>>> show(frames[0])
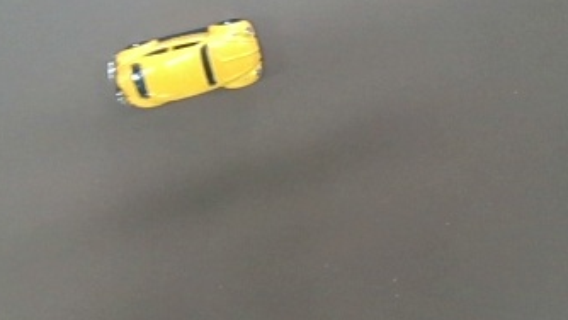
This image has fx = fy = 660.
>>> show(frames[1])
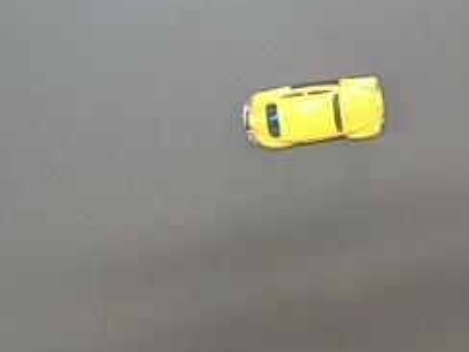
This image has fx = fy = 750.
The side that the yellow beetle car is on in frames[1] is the right.
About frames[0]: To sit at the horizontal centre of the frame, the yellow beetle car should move right.
